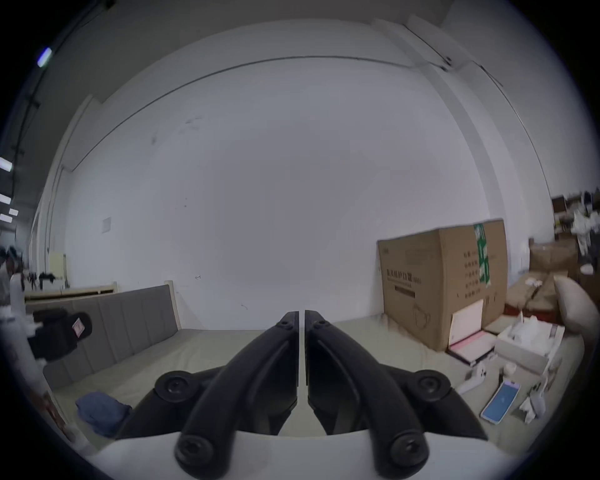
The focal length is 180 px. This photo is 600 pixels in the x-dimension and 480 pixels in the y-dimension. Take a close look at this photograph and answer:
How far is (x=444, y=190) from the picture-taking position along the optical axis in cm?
111.8

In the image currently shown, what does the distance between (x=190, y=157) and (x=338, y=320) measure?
5.575ft

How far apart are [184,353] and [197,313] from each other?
1.399ft

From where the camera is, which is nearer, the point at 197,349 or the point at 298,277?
the point at 197,349

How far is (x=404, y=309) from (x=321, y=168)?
1032mm

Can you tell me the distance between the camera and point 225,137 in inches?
48.02

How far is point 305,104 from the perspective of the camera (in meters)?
1.231

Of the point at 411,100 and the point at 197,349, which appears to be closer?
the point at 197,349

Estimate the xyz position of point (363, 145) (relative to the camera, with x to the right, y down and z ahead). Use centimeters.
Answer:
(48.4, -71.9, 117.4)

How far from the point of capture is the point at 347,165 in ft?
3.825

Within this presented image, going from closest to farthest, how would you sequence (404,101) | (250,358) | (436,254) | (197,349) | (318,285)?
(250,358), (436,254), (197,349), (318,285), (404,101)

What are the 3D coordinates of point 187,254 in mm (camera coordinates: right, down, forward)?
(-824, 103, 1134)

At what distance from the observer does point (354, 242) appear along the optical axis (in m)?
1.121

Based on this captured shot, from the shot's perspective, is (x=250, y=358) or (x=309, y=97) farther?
(x=309, y=97)

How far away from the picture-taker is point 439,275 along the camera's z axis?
51.3 cm

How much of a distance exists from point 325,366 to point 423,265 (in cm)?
74.7

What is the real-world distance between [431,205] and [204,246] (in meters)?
1.718

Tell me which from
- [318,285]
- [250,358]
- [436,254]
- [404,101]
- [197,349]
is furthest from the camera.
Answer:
[404,101]

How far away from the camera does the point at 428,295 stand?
577mm

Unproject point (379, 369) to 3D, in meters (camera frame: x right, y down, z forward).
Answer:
(0.030, 0.048, 0.050)

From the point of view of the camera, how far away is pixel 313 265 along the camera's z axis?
111.3cm

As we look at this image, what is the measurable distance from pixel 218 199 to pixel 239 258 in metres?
0.452

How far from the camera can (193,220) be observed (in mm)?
1158
